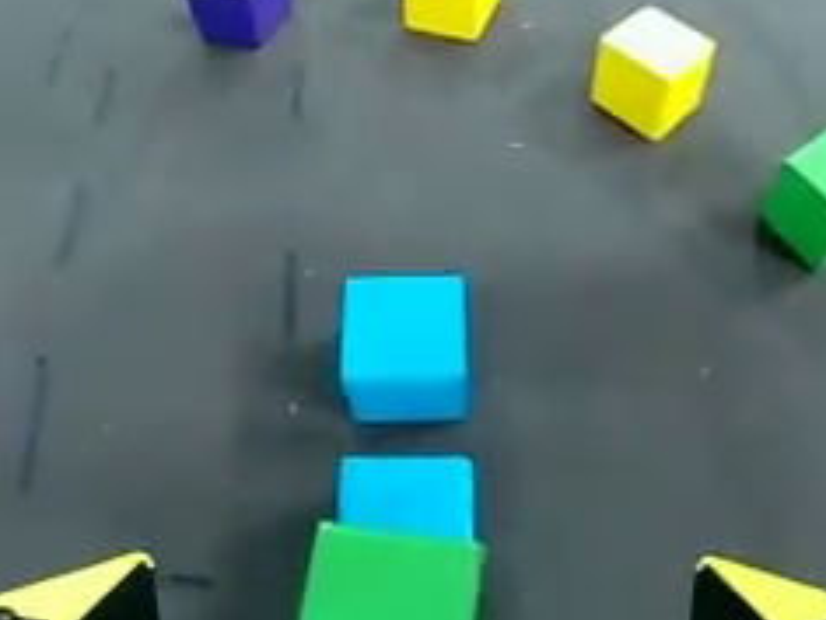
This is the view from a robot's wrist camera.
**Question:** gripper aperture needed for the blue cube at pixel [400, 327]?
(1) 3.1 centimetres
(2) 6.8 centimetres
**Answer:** (1) 3.1 centimetres

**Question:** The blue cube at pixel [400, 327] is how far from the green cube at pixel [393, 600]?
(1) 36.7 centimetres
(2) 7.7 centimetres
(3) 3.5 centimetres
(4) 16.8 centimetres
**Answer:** (2) 7.7 centimetres

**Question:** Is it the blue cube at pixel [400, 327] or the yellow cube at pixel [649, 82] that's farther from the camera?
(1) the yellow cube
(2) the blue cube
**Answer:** (1) the yellow cube

